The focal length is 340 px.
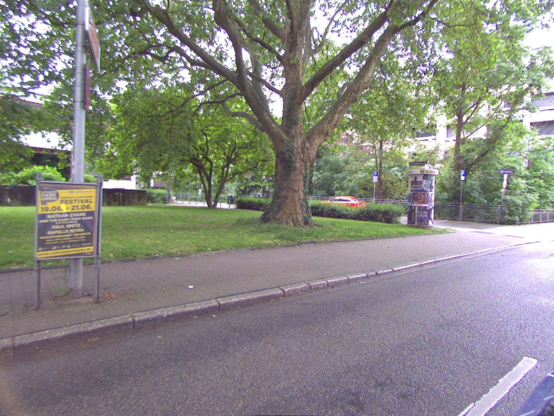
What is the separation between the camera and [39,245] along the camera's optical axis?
418 cm

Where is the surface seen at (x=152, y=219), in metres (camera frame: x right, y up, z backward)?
(-5.23, -0.47, -14.56)

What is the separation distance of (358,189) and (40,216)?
3290 cm

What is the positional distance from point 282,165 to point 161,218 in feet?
20.6

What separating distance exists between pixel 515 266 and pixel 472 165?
1908cm

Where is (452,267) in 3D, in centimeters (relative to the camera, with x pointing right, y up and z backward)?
(418, -136, -816)

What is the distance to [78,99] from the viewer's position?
4578 mm

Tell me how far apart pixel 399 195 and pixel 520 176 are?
9.52 m

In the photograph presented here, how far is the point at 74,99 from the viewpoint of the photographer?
4563 millimetres

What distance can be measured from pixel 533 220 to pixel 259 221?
21.9m

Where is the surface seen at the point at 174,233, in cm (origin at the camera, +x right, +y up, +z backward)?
(-298, -71, -1004)

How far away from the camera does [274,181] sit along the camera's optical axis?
12.7 m

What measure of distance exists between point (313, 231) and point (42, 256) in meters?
8.17

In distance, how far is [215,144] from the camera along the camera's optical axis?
2564cm

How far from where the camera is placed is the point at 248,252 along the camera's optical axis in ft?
27.8

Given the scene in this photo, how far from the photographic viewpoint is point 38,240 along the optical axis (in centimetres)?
421

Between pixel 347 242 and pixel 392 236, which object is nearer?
pixel 347 242

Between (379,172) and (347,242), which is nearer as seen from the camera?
(347,242)

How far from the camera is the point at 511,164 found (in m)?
24.2

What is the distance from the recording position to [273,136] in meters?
11.7

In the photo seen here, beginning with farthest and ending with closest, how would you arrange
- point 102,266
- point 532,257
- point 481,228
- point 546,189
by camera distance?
point 546,189, point 481,228, point 532,257, point 102,266

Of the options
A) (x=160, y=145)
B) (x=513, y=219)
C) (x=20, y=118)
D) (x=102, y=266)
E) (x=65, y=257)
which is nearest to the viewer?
(x=65, y=257)

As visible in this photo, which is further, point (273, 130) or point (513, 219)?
point (513, 219)
